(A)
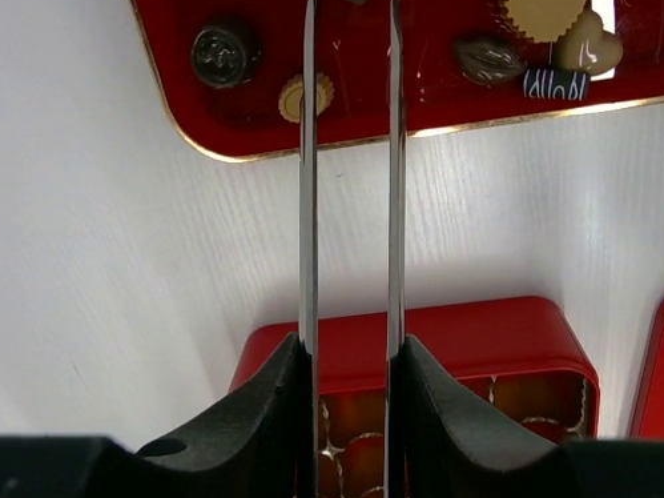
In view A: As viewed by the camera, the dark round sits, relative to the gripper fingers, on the left.
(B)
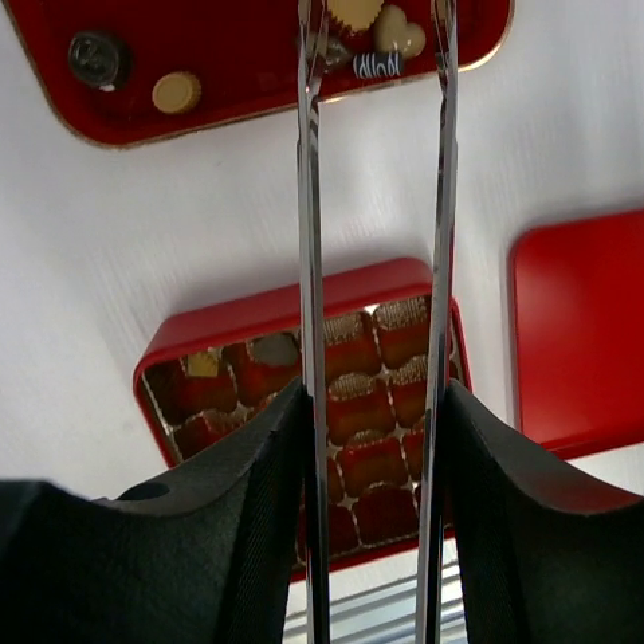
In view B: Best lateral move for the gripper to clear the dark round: right.
